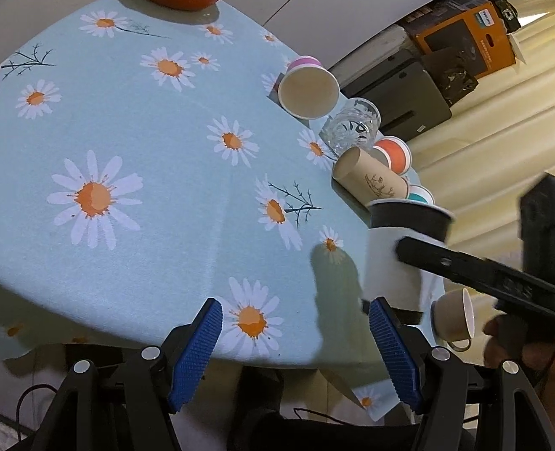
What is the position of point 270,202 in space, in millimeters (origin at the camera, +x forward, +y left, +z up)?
(231, 6, 20)

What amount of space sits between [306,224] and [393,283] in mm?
107

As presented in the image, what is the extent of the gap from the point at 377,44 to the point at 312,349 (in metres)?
1.620

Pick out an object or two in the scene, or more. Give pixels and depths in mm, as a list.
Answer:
- daisy tablecloth (128, 156): 155 mm
- mug (454, 318): 350 mm

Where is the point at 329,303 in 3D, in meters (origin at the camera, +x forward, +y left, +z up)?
(0.232, -0.048, -0.073)

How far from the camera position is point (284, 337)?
185mm

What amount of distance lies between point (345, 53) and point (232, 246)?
1637mm

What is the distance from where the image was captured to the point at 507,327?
0.128 m

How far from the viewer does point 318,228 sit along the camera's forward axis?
0.867 feet

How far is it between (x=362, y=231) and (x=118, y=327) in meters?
0.290

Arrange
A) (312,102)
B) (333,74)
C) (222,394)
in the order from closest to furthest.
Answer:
(312,102)
(222,394)
(333,74)

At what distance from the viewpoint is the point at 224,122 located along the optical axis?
0.753ft

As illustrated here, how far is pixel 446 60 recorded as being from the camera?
0.874 m

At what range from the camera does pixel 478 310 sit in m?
0.735

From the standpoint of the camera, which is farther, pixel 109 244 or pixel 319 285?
pixel 319 285

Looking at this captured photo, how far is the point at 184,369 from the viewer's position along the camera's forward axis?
0.238 ft

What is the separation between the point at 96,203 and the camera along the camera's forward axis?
131 mm

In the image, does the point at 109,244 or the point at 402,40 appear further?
the point at 402,40
